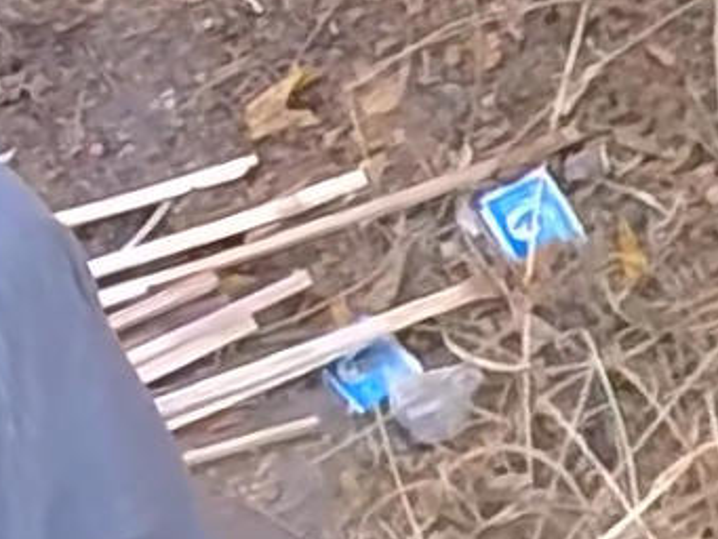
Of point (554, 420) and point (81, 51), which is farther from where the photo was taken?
point (81, 51)

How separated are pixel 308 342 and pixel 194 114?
22.5 cm

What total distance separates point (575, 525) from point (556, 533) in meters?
0.01

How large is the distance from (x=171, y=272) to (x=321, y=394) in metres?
0.15

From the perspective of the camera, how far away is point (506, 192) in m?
1.07

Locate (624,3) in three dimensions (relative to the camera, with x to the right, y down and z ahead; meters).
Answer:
(0.209, -0.210, 1.135)

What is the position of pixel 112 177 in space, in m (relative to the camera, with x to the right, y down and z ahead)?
(-0.194, -0.072, 1.096)

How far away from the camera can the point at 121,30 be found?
1.16m

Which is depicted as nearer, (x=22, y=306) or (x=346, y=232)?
(x=22, y=306)

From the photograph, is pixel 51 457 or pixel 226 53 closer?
pixel 51 457

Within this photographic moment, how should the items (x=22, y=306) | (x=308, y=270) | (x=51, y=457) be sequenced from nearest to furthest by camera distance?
(x=22, y=306) < (x=51, y=457) < (x=308, y=270)

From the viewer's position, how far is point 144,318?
3.381ft

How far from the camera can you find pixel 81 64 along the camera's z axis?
115.3 centimetres

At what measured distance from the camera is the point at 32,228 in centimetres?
50.7

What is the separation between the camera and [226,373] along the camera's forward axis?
1.02m

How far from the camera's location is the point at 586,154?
3.538 ft

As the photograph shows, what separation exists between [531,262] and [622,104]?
151mm

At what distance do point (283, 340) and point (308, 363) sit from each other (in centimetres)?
2.8

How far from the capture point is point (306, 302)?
105.5cm

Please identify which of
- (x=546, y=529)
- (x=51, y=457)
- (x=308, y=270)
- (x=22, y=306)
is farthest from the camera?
(x=308, y=270)

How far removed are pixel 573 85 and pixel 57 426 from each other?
655 mm

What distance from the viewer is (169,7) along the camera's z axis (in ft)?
3.84

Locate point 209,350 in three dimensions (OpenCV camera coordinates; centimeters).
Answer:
(-11.0, 6.0, 102.6)
